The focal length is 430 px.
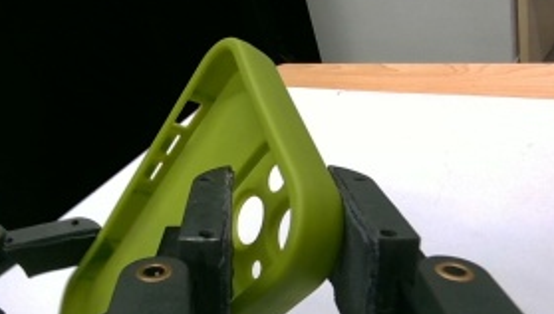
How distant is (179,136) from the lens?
0.193m

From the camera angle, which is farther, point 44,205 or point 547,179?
point 44,205

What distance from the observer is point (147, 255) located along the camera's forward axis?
6.64 inches

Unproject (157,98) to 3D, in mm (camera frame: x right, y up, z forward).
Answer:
(-398, 194, 1414)

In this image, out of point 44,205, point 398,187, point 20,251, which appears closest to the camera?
point 20,251

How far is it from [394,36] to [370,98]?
1.241 m

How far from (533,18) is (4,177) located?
5.237ft

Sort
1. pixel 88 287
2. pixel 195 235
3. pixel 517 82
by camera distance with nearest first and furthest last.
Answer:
pixel 195 235
pixel 88 287
pixel 517 82

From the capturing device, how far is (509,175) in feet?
1.027

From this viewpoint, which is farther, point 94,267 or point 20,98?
point 20,98

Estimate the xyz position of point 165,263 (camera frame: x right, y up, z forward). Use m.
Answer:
(-0.019, -0.018, 0.070)

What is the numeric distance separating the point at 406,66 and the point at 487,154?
0.226 meters

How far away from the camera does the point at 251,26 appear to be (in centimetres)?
153.3

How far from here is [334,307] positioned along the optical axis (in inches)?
10.62

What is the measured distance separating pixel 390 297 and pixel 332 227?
1.7 centimetres

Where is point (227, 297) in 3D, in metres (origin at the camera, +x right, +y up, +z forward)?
(-0.009, -0.025, 0.076)

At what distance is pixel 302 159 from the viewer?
95 mm

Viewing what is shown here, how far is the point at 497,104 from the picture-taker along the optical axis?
0.384 m

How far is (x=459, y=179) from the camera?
1.069 feet

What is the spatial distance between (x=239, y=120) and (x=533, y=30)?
1.509 metres

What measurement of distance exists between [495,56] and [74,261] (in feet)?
5.025

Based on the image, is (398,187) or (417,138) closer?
(398,187)

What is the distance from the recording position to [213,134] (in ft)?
0.578
